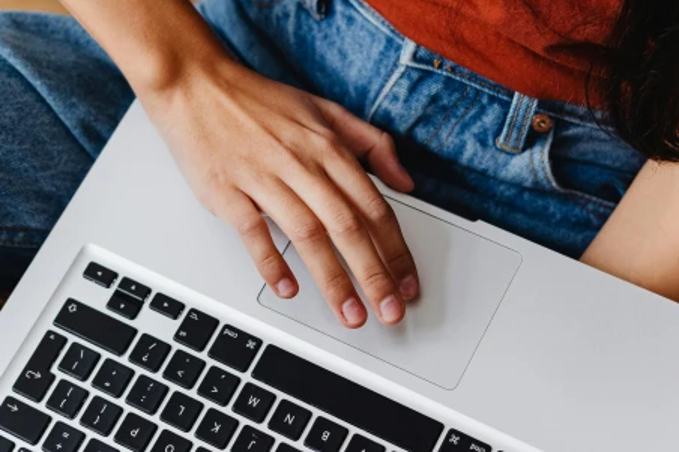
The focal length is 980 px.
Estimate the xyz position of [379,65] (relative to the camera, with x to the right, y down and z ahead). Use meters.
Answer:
(0.03, -0.12, 0.76)

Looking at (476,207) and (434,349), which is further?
(476,207)

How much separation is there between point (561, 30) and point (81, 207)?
357mm

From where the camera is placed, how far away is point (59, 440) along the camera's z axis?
640mm

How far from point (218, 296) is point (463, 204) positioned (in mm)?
220

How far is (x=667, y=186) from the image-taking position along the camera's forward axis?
713 mm

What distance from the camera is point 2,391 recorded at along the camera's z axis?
0.66 meters

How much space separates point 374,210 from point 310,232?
0.16 feet

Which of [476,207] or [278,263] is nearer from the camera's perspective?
[278,263]

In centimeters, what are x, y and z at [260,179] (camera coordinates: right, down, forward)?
(-6, -3, 68)

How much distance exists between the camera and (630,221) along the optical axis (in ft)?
2.36

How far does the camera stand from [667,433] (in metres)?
0.62

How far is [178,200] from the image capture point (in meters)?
0.70

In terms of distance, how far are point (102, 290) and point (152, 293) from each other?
0.04 m

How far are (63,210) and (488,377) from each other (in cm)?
35

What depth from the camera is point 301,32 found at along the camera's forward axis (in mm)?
795

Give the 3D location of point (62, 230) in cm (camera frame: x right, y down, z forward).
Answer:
(-20, 0, 69)

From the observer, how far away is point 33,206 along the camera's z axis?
2.45 ft

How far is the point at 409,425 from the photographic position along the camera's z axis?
24.9 inches

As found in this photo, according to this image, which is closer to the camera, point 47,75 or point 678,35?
point 678,35

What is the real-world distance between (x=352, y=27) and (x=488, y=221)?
187mm
